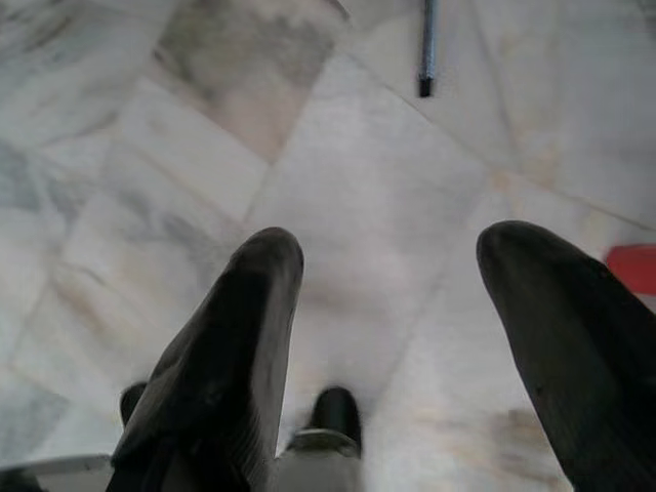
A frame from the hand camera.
depth to point (484,203): 64.9 centimetres
depth to point (458,391): 61.5 centimetres
depth to point (113,123): 77.5 centimetres
depth to point (91,203): 72.9 centimetres
depth to point (551,139): 65.5 centimetres
depth to point (361,152): 67.8 centimetres
depth reading for point (99,63): 83.9 centimetres
3D distance between point (91,203) and point (458,391): 68.9 centimetres
